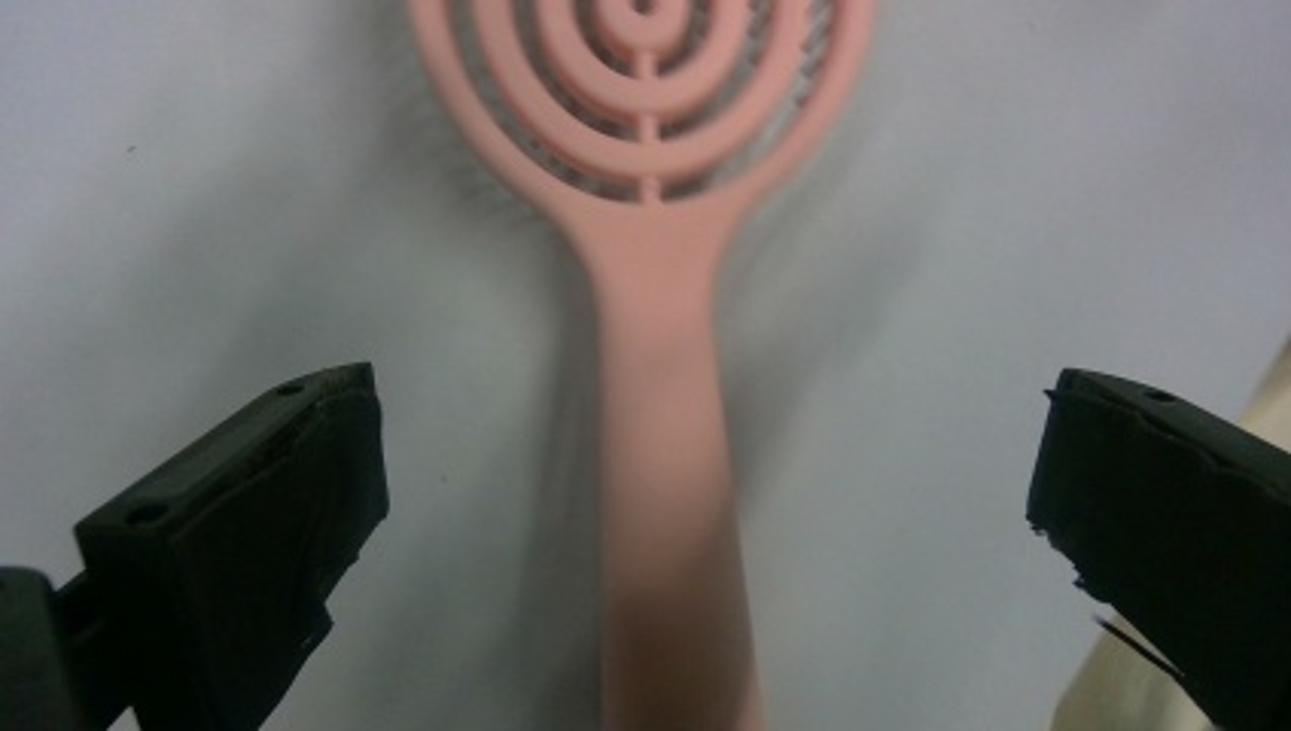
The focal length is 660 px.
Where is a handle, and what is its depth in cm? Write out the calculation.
Location: (680, 671)
Endpoints: (601, 480), (728, 473)
Apparent span = √((728 - 601)² + (480 - 473)²) = 127 px
True span ≈ 2.1 cm
Depth = focal length · true span / apparent span = 660 · 2.1 / 127 = 10.9 cm
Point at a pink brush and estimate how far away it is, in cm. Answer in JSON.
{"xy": [643, 108], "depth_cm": 10.4}
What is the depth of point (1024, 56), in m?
0.148
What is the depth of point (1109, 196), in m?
0.152
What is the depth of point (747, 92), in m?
0.106
